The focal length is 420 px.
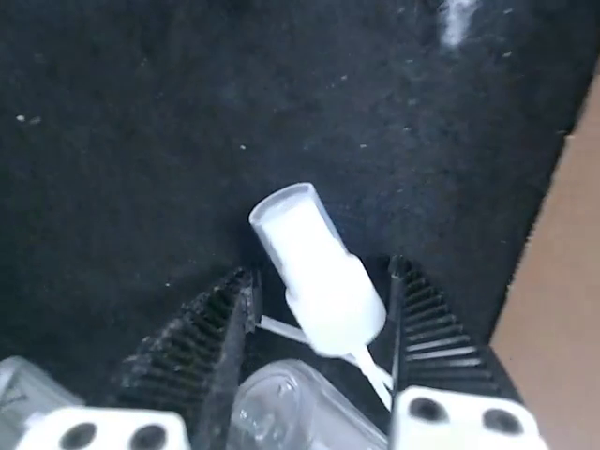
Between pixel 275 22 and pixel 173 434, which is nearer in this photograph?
pixel 173 434

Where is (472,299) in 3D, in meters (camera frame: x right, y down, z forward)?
(0.059, 0.026, 0.140)

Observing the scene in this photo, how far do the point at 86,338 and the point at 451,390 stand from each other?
0.102 metres

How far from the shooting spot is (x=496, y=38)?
113mm

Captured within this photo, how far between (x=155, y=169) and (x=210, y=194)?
0.052ft

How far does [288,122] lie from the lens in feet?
0.368

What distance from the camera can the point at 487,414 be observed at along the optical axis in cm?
7.7

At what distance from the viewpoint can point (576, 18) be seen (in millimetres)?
114

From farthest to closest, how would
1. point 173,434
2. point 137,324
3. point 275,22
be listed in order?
point 137,324
point 275,22
point 173,434

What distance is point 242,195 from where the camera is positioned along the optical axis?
4.67 inches

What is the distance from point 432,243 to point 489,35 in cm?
6.0

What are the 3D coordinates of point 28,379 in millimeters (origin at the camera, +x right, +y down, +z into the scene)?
(-79, 47, 126)

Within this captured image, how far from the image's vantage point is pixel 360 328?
114 mm

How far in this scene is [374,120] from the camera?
0.116 metres

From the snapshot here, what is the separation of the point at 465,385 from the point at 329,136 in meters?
0.068

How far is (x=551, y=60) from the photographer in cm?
11.7

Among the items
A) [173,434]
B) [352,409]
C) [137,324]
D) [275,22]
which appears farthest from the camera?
[352,409]

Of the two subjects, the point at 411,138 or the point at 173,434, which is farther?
the point at 411,138

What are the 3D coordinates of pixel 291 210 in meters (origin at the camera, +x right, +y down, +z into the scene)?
(-0.001, -0.003, 0.112)

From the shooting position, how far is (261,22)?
0.338 ft

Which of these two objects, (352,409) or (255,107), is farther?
(352,409)

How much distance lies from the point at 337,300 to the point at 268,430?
2.51 inches
